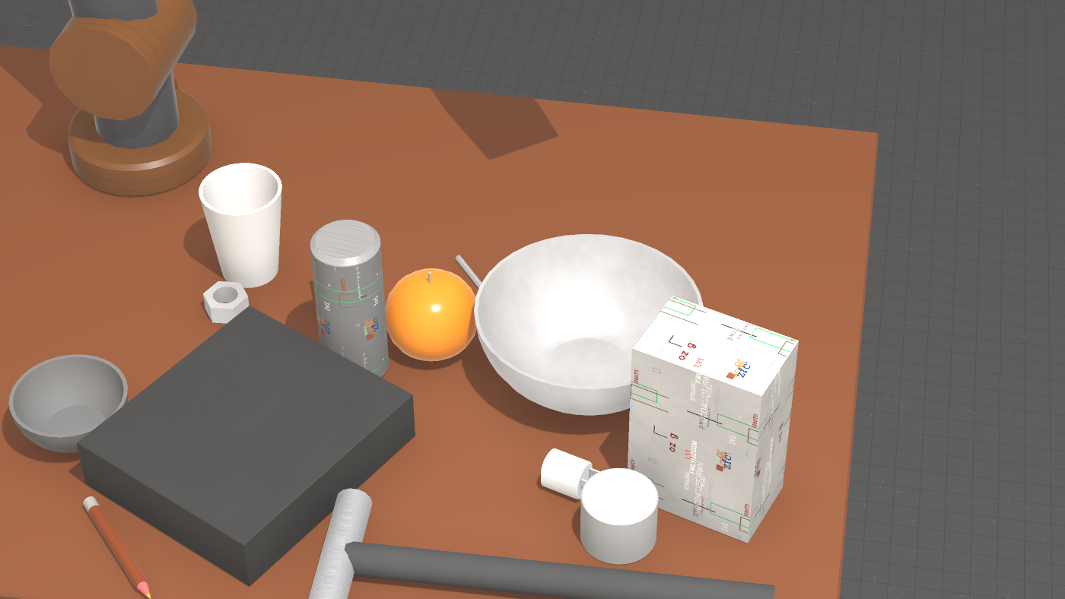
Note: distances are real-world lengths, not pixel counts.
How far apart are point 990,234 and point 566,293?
133.2 cm

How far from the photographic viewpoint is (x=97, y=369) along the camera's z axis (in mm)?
1650

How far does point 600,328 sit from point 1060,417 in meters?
1.12

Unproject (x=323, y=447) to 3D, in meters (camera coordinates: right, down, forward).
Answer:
(-0.153, 0.109, 1.564)

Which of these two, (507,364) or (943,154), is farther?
(943,154)

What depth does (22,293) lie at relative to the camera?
176.0cm

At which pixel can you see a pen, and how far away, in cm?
(116,546), 154.3 cm

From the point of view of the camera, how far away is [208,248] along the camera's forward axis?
5.906ft

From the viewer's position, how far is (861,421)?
2645 millimetres

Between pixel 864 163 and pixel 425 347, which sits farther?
pixel 864 163

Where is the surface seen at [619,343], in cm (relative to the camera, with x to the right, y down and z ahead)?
(7.0, 3.6, 170.5)

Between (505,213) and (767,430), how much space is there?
1.373 feet

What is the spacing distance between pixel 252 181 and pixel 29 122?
29.5 centimetres

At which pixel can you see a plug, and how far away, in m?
[566, 473], 1.570 m

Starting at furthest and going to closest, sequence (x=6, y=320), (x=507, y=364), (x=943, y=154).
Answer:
(x=943, y=154) → (x=6, y=320) → (x=507, y=364)

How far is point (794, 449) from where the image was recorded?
63.95 inches

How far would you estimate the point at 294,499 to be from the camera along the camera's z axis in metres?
1.53

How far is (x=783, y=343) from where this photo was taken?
1.49 metres

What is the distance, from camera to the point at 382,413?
5.215 ft
